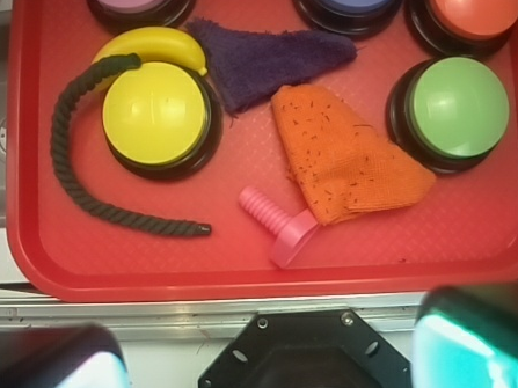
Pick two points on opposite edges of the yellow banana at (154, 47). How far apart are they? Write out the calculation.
True size ≈ 6.8 cm
Edges: (108, 42), (203, 53)
Size in the image = √((203 − 108)² + (53 − 42)²) = 96 px
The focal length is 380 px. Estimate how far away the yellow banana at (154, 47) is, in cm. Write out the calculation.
Depth = focal length × true size / size in the image = 380 × 6.8 / 96 = 26.9 cm
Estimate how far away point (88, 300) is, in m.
0.28
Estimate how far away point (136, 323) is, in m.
0.28
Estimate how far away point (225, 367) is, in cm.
26.0
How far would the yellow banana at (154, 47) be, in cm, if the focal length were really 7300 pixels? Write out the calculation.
Depth = focal length × true size / size in the image = 7300 × 6.8 / 96 = 517.1 cm
